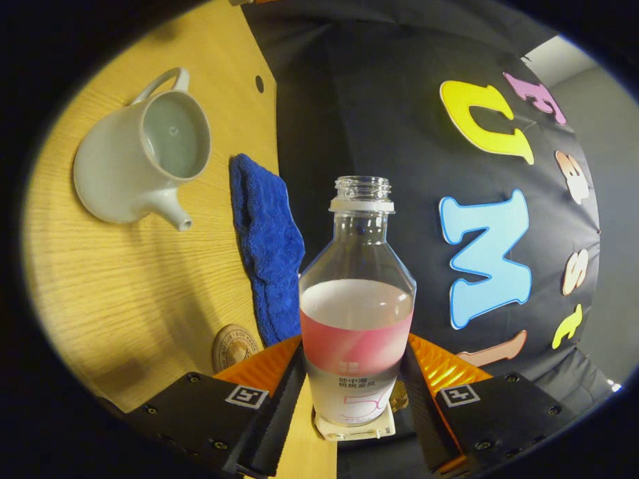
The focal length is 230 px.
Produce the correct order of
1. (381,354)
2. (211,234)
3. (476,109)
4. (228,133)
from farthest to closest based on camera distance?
(476,109) > (228,133) > (211,234) > (381,354)

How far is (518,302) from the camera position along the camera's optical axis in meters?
0.417

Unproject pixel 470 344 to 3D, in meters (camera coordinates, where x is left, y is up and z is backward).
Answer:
(-0.410, -0.340, -0.446)

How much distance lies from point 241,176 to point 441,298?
50.5 cm

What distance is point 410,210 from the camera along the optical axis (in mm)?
455

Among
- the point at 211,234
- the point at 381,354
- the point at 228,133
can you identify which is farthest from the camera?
the point at 228,133

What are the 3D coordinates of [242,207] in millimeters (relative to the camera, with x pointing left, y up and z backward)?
(103, 48, -278)

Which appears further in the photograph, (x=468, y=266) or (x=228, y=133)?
(x=468, y=266)

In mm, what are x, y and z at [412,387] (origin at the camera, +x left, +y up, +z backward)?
(-42, -83, -78)

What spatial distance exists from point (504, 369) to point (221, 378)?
88.9 centimetres

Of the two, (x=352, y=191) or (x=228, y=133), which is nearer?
(x=352, y=191)

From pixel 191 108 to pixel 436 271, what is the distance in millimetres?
529

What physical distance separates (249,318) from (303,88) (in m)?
0.614

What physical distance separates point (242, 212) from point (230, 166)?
0.081 meters

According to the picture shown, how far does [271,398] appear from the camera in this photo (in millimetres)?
65

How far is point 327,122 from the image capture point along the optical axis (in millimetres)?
487

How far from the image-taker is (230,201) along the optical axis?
0.276m

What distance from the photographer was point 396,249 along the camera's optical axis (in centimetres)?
46.6

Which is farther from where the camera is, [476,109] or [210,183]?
[476,109]

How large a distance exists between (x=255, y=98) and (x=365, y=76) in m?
0.303

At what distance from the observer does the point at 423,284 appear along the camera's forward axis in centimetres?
45.9

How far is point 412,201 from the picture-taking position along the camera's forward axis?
17.84 inches

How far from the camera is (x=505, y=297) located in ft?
1.383
